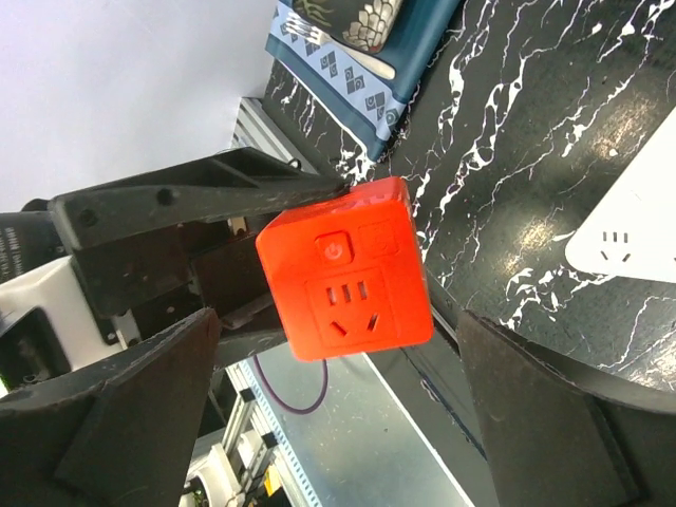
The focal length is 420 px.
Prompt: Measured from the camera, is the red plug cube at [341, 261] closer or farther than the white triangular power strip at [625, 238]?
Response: closer

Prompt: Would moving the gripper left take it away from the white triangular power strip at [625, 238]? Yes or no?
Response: yes

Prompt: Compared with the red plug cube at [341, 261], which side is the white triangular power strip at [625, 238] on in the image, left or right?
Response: right

